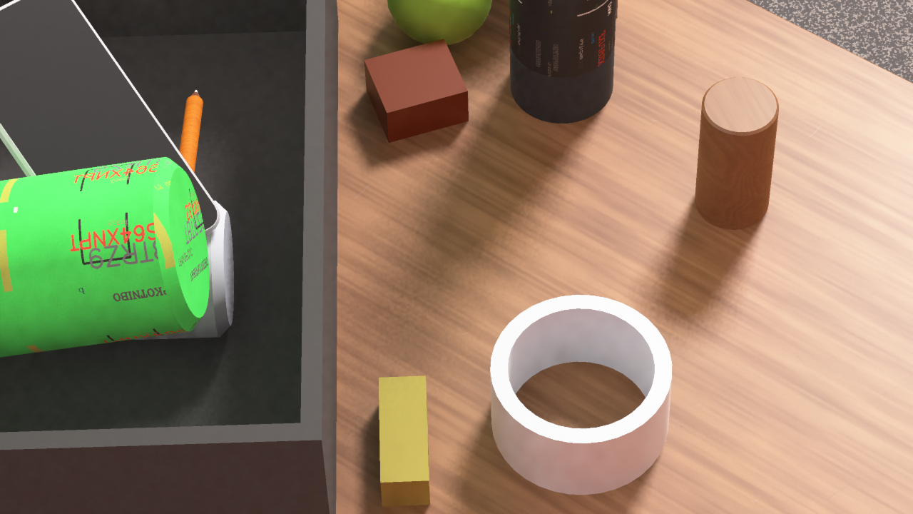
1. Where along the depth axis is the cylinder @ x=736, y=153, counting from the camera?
About 1.49 m.
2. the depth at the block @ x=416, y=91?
Roughly 1.58 m.
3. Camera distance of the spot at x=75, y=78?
1.45 m.
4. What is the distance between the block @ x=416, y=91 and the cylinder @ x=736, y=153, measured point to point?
roughly 0.20 m
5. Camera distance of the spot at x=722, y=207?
Looks like 1.53 m.
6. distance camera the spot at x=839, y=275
The camera is 1.52 m from the spot at x=839, y=275.
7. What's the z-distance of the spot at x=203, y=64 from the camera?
The camera is 1.62 m from the spot at x=203, y=64.
